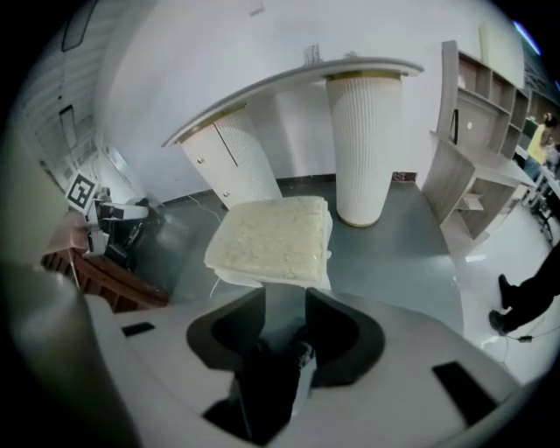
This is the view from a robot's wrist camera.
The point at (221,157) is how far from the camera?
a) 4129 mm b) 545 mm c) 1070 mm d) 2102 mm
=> b) 545 mm
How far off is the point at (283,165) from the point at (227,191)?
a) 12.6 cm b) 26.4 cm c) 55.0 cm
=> c) 55.0 cm
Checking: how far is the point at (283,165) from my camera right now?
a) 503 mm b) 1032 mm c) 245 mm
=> b) 1032 mm
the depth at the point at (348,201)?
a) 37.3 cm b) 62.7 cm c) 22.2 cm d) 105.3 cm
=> b) 62.7 cm
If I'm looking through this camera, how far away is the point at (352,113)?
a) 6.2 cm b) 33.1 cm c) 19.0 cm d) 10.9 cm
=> b) 33.1 cm
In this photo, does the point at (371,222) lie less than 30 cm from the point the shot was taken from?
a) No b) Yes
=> a) No
